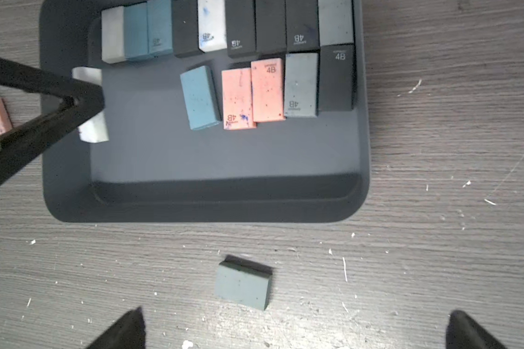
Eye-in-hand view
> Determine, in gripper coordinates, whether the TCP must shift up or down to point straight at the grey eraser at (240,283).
It's down.
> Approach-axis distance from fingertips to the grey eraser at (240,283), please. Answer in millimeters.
Around 115 millimeters to go.
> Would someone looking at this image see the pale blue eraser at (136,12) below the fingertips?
No.
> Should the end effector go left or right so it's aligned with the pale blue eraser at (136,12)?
I'd say left.
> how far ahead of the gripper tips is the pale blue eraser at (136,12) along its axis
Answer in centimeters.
23.2 centimeters along the approach axis.
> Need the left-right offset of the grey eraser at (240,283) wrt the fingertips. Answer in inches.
I'd say 2.0 inches to the left.
